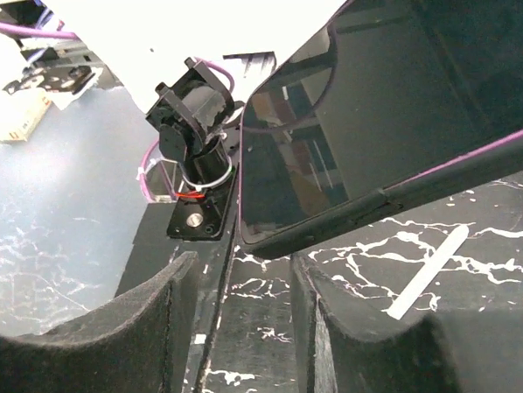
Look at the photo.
From the end effector fingertips to the phone it is 90 millimetres.
